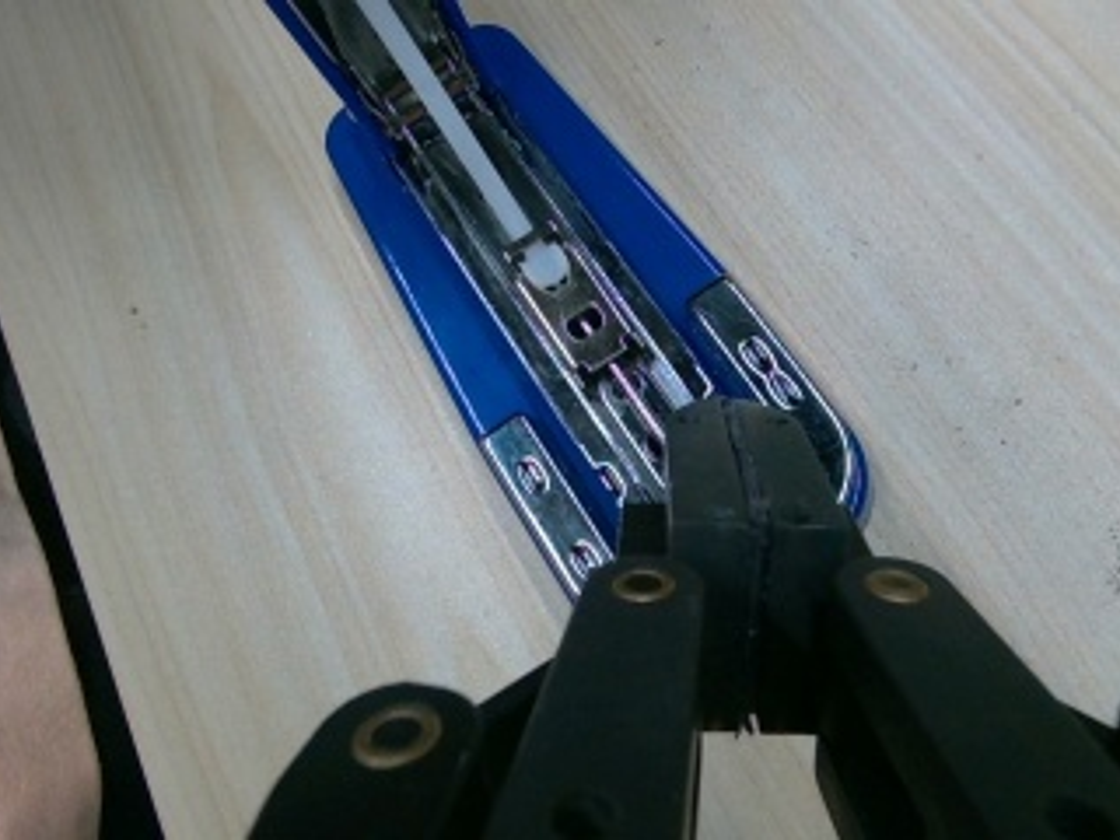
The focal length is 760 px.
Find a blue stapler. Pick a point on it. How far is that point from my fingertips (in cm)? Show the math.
Where the fingertips would meet: pixel (720, 463), depth ≈ 11.2 cm
Blue stapler: pixel (586, 320), depth ≈ 13.7 cm
Ahead = object depth - fingertip depth = 13.7 - 11.2 = 2.5 cm
Right of the fingertips ≈ -2.2 cm
Down from the fingertips ≈ -2.4 cm
Straight-line distance = √(ahead² + right² + down²) = √(2.5² + (-2.2)² + (-2.4)²) = 4.1 cm
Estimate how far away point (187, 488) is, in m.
0.155
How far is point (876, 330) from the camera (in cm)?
14.6
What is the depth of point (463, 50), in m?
0.146
